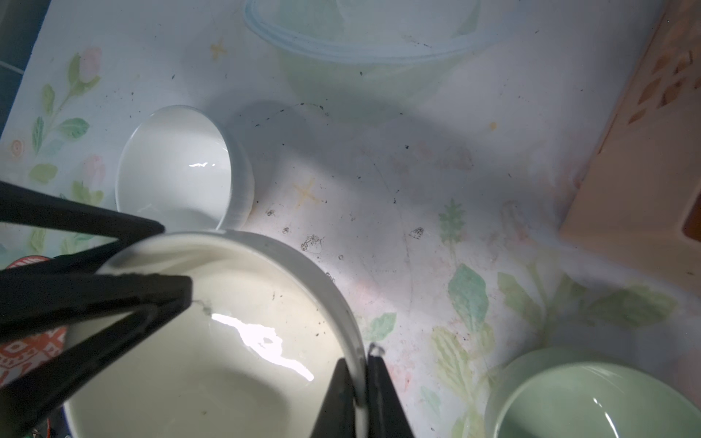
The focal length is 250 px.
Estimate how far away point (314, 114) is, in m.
0.249
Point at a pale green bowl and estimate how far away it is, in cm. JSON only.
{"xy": [563, 393], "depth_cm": 19.2}
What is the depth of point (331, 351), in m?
0.117
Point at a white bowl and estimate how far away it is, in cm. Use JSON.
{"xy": [183, 171], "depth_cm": 24.1}
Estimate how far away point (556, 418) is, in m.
0.194
